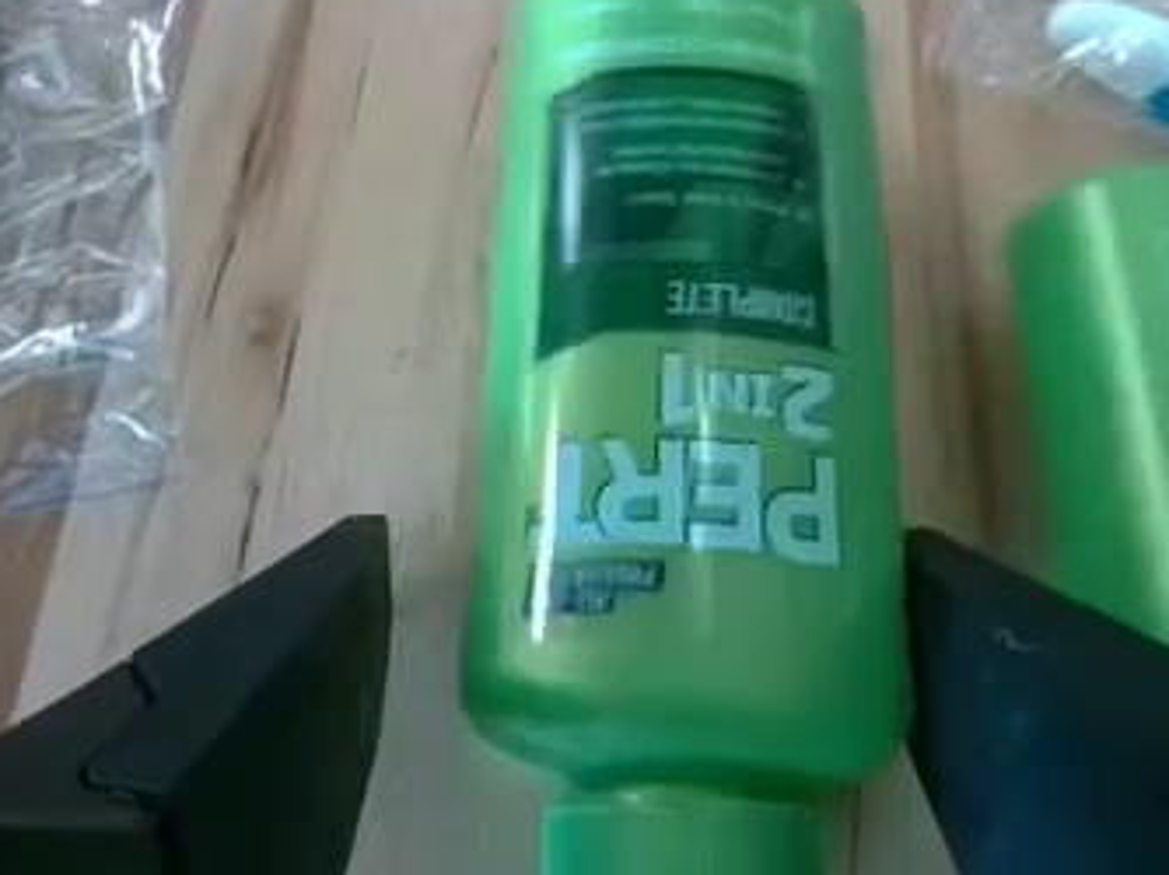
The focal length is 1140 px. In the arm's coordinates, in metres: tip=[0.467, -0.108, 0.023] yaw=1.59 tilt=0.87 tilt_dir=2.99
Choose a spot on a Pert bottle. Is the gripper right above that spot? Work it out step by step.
Pert bottle: at (684, 425)
Going straight down, the gripper lands at: (636, 594)
Offset right in the image ≈ -0.001 m
Offset up in the image ≈ 0.008 m
Image right, in the arm's axes = (cos(yaw), sin(yaw)) = (cos(1.59), sin(1.59)) = (-0.019, 1.000)
Image up, in the arm's axes = (-sin(yaw), cos(yaw)) = (-1.000, -0.019)
Move = offset right × image right + offset up × image up = -0.001 × (-0.019, 1.000) + 0.008 × (-1.000, -0.019) = (-0.008, -0.001) m
Goal = tip + move = (0.467, -0.108) + (-0.008, -0.001) = (0.459, -0.109) m
Distance to move = √((-0.008)² + (-0.001)²) = 0.008 m
Lined up (within 0.02 m)? 0.008 < 0.02, so yes
